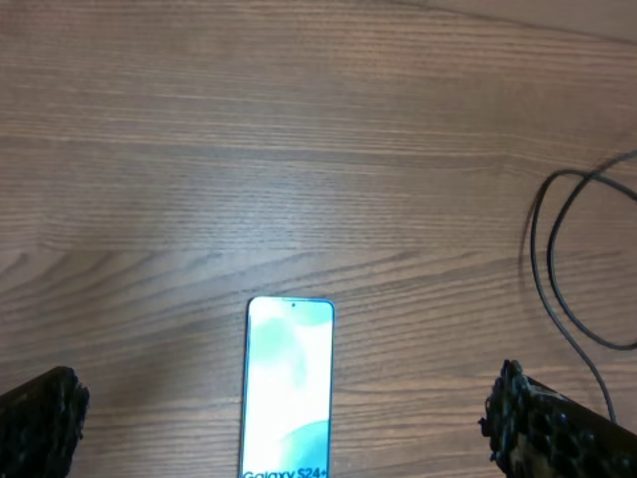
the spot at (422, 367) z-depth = 41 cm
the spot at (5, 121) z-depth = 32 cm
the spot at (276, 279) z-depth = 38 cm
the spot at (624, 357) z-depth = 49 cm
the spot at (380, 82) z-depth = 43 cm
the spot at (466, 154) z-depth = 45 cm
